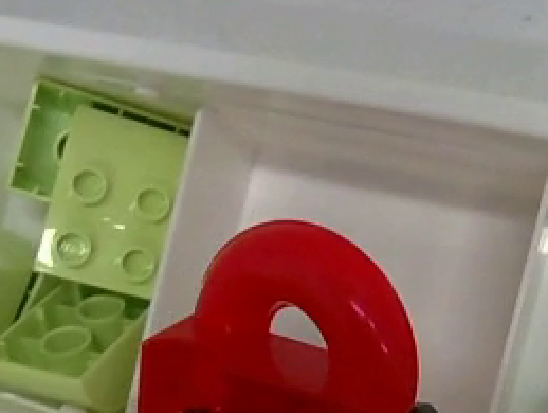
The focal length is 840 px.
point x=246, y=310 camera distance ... 14.0 cm.
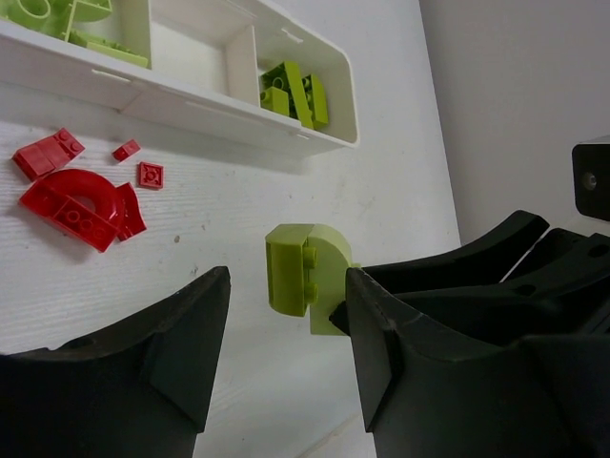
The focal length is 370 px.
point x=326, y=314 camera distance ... 17.1 cm.
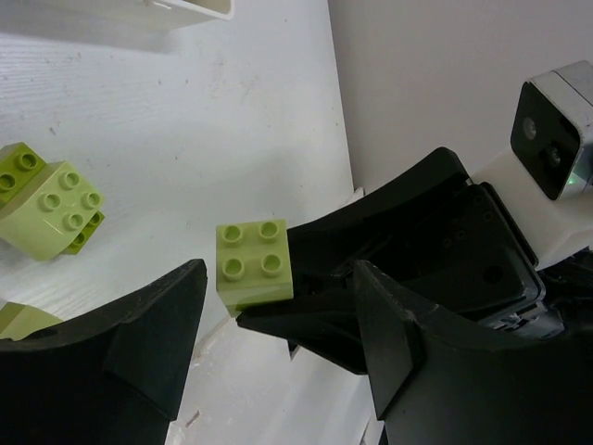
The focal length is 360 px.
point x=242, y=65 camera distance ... 40.4 cm.
